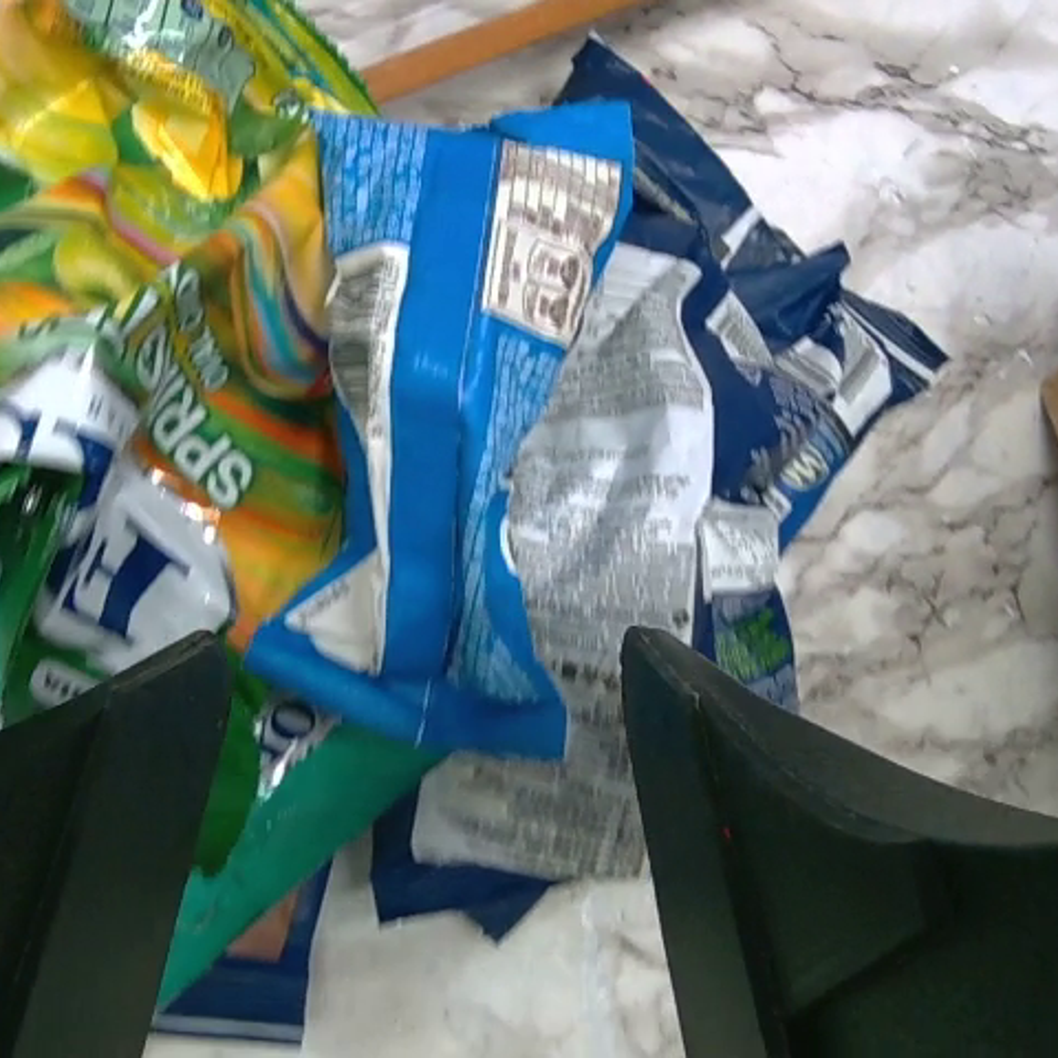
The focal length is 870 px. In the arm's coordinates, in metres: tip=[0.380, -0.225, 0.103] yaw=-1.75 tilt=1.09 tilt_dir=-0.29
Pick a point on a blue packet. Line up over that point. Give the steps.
Blue packet: pixel (413, 640)
Going straight down, the gripper lands at: (411, 652)
Offset right in the picture ≈ 0.000 m
Offset up in the picture ≈ 0.002 m
Picture right, in the arm's axes = (cos(yaw), sin(yaw)) = (cos(-1.75), sin(-1.75)) = (-0.178, -0.984)
Picture up, in the arm's axes = (-sin(yaw), cos(yaw)) = (0.984, -0.178)
Move = offset right · picture right + offset up · picture up = 0.000 · (-0.178, -0.984) + 0.002 · (0.984, -0.178) = (0.002, 0.000) m
Target = tip + move = (0.380, -0.225) + (0.002, 0.000) = (0.382, -0.225) m
Length of the move = √(0.002² + 0.000²) = 0.002 m
Lined up already (within 0.02 m)? 0.002 < 0.02, so yes
